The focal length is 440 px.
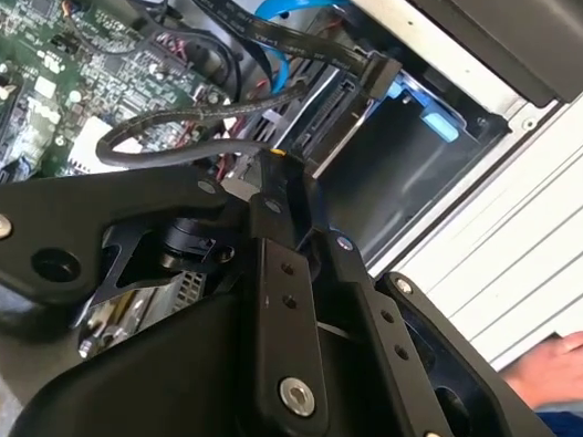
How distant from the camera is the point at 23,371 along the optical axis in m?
0.063

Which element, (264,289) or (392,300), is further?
(392,300)

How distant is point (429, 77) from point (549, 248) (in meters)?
0.295

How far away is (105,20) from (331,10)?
17.4 centimetres

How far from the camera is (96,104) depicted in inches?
12.38

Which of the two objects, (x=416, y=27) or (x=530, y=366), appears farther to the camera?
(x=530, y=366)

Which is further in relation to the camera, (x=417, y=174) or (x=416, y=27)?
(x=417, y=174)

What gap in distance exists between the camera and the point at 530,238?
1.284 feet

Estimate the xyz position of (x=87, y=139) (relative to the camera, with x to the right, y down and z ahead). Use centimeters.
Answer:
(-15.5, -6.0, 32.3)

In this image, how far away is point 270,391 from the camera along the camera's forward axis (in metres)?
0.065

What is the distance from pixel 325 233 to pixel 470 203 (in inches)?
11.34

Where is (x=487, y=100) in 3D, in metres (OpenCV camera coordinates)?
(0.073, -0.044, 0.165)

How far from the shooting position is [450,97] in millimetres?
178

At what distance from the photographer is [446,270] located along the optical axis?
0.413 meters

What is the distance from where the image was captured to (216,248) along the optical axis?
0.366 ft

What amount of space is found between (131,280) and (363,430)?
0.194 feet

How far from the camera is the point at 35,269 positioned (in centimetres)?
6.8

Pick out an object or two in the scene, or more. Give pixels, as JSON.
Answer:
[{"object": "black flat wire", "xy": [281, 33]}, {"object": "blue wire", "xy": [292, 4]}]
